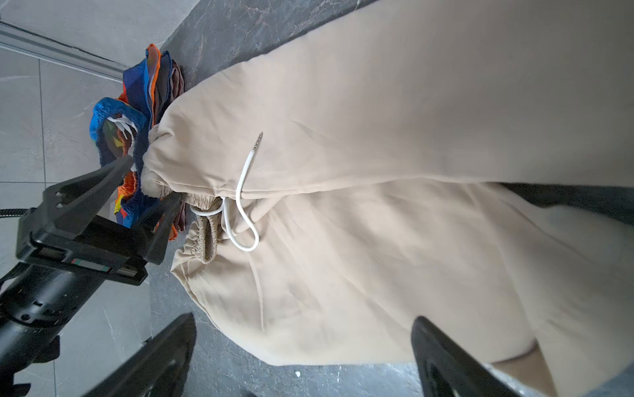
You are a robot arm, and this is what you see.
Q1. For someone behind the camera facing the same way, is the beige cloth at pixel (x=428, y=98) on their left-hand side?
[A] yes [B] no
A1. B

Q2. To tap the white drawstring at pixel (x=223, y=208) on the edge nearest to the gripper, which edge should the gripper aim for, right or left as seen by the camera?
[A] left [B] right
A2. B

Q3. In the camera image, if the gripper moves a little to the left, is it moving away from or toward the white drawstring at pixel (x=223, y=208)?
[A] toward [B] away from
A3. A

